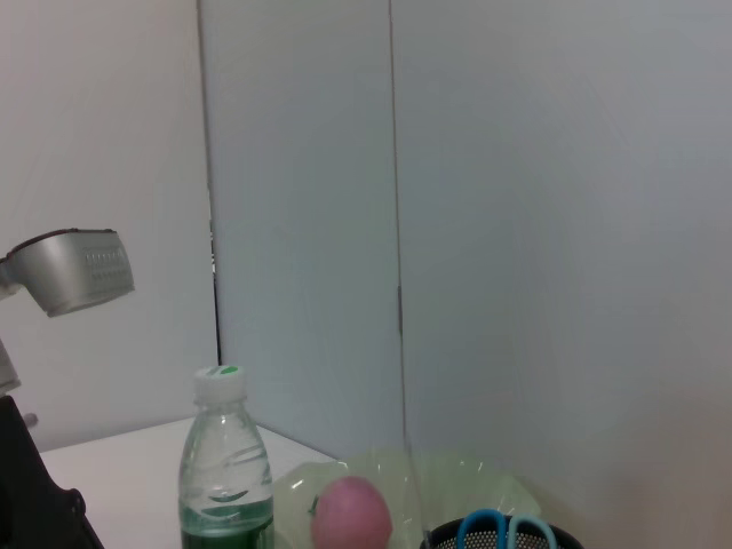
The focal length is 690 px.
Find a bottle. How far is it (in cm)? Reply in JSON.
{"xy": [224, 479], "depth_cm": 44.0}
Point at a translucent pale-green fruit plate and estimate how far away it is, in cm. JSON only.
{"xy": [459, 485], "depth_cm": 60.3}
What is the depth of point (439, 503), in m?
0.606
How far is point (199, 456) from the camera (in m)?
0.440
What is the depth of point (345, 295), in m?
0.738
